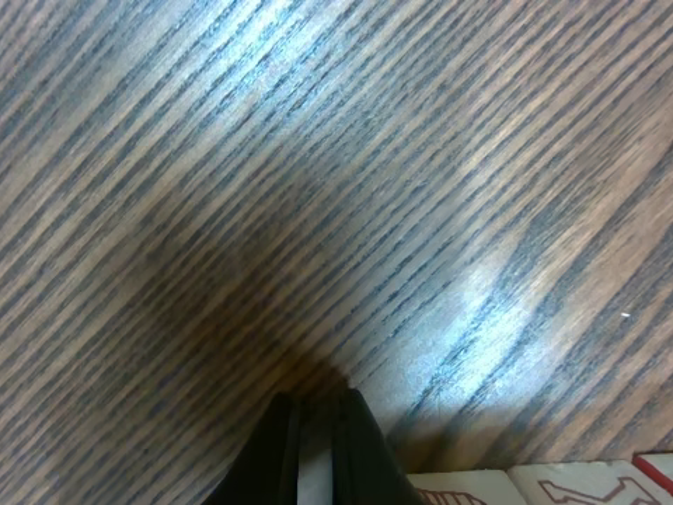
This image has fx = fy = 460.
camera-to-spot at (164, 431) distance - 94 mm
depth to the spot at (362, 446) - 70 mm
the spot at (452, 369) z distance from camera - 98 mm
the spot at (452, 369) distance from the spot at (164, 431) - 62 mm
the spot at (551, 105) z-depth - 90 mm
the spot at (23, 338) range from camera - 88 mm
